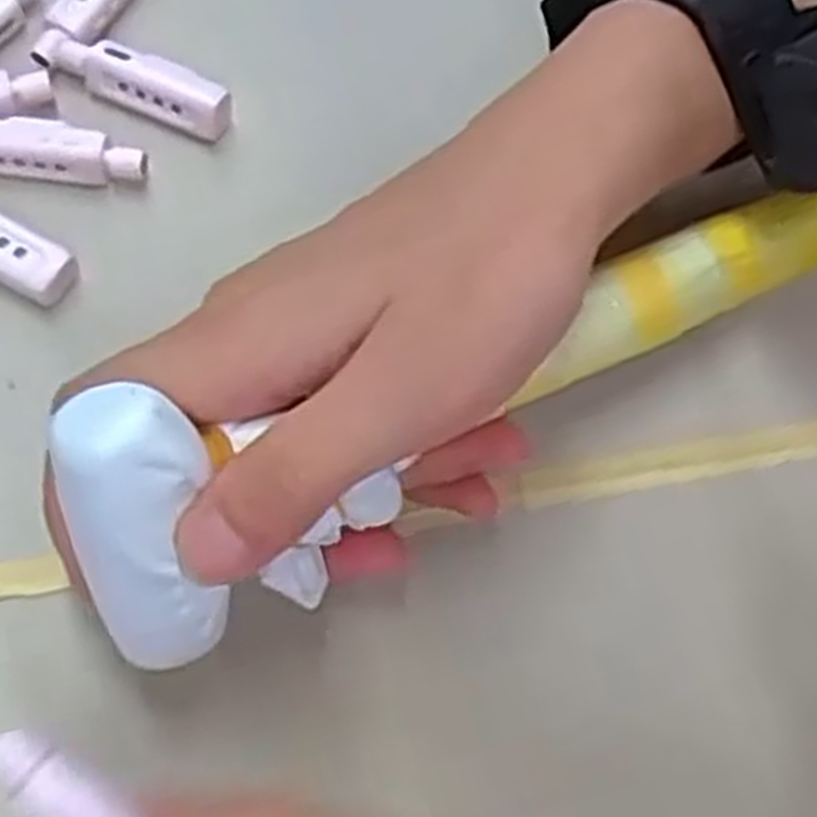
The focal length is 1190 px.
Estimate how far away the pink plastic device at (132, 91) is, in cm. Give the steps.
Endpoints: (37, 40), (231, 121)
Actual size ≈ 6.4 cm
Size in pixels = √((231 - 37)² + (121 - 40)²) = 210 px
Depth = focal length × actual size / size in pixels = 1190 × 6.4 / 210 = 36.3 cm
